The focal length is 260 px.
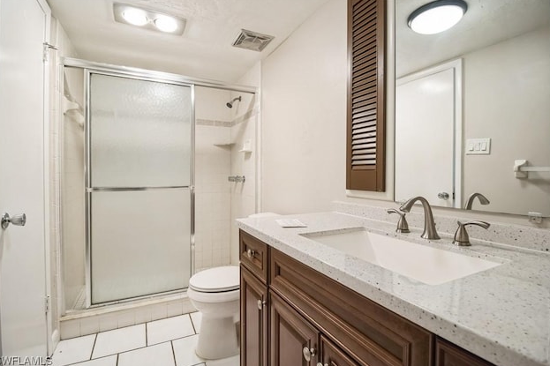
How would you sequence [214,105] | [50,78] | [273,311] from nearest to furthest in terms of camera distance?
[273,311]
[50,78]
[214,105]

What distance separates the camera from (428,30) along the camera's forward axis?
1136mm

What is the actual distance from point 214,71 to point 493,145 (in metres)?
2.67

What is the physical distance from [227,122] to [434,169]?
8.83 ft

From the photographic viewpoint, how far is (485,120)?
3.06ft

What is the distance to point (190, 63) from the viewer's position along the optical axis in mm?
2656

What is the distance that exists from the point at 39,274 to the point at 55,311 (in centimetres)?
49

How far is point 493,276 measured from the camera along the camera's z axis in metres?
0.63

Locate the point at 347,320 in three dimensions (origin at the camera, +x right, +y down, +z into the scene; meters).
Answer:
(0.19, 0.36, 0.69)

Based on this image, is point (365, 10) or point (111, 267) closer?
point (365, 10)

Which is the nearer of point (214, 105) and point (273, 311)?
point (273, 311)

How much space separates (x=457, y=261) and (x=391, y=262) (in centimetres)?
25

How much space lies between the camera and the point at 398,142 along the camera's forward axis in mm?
1247

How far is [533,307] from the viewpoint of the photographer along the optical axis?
479 millimetres

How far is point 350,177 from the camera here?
1.49 metres

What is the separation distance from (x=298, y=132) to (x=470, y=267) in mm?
1402

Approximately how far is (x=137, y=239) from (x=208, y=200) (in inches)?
45.3

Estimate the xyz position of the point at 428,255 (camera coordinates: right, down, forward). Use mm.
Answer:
(544, 257, 936)

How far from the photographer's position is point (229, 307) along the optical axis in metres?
1.71

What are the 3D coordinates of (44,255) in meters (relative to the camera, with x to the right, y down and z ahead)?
(-1.40, 0.44, 1.59)

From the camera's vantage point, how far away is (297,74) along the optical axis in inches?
79.1

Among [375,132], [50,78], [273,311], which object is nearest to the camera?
[273,311]

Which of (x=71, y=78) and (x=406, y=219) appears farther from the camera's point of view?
(x=71, y=78)
